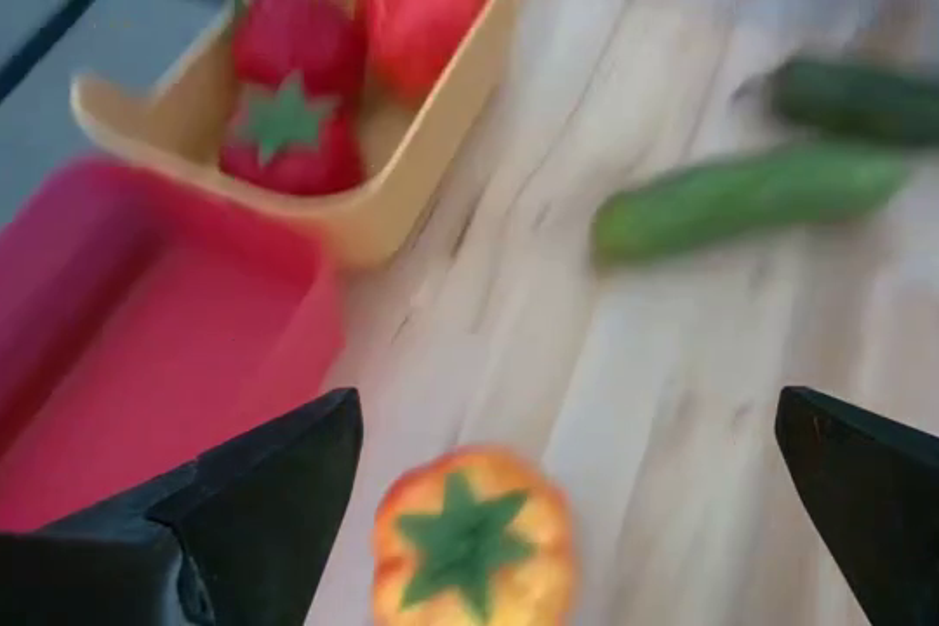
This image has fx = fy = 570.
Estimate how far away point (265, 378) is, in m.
0.20
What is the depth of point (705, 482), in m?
0.25
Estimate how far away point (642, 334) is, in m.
0.28
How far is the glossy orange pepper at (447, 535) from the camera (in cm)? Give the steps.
True size ≈ 6.8 cm
Edge pixels: (374, 535), (572, 535)
Apparent size = 572 - 374 = 198 px
Depth = focal length * true size / apparent size = 570 * 6.8 / 198 = 19.6 cm
